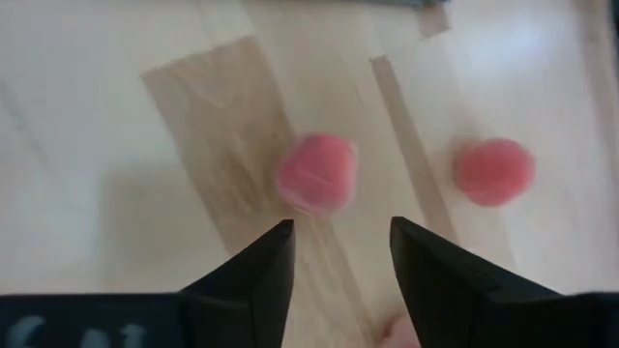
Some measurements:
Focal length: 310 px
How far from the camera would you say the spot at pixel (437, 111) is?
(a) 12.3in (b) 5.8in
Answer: (b) 5.8in
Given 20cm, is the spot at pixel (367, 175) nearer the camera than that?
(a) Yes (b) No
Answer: (a) Yes
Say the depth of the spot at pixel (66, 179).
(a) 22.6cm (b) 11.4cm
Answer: (b) 11.4cm
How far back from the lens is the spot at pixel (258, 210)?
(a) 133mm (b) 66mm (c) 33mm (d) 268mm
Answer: (a) 133mm
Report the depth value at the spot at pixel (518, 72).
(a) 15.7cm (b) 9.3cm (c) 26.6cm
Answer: (a) 15.7cm
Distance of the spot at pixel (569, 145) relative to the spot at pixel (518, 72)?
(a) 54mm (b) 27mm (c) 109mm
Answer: (a) 54mm
